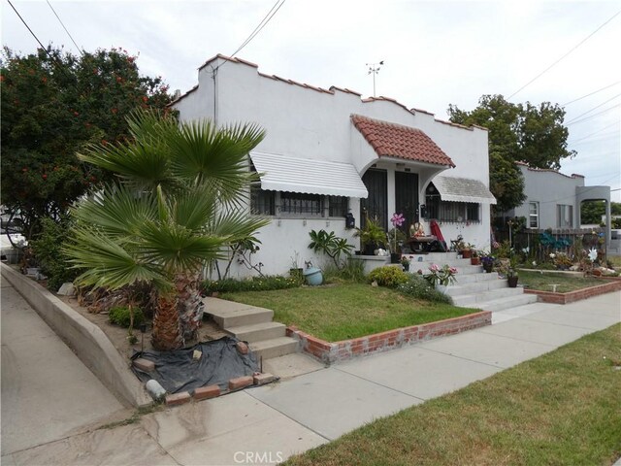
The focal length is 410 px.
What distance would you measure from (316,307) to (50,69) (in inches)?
323

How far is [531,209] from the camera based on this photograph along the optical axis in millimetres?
20453

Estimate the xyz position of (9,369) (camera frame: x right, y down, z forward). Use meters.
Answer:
(-3.97, 1.80, 5.38)

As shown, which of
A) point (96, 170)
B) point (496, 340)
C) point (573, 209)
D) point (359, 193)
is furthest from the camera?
point (573, 209)

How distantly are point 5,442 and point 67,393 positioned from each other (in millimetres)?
1025

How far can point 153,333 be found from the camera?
5016mm

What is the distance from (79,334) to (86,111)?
17.7 ft

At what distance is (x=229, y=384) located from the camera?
15.2ft

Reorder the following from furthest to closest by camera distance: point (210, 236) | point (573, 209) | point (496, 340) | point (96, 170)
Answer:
1. point (573, 209)
2. point (96, 170)
3. point (496, 340)
4. point (210, 236)

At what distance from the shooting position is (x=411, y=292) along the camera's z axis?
864cm

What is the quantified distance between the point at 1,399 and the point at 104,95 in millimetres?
7065

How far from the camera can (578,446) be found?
11.0 feet

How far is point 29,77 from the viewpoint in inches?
334

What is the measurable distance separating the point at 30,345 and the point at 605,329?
9.65 metres

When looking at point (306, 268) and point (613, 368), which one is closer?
point (613, 368)

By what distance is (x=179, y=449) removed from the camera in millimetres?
3398

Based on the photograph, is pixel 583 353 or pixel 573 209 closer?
pixel 583 353

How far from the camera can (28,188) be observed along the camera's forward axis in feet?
27.4

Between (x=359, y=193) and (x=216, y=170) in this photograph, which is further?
(x=359, y=193)

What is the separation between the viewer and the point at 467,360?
5.66 meters

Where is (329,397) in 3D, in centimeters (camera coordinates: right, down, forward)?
(20, 178, 443)

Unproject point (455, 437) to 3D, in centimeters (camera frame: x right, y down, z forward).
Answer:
(123, 173, 345)

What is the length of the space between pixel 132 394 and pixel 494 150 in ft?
60.1
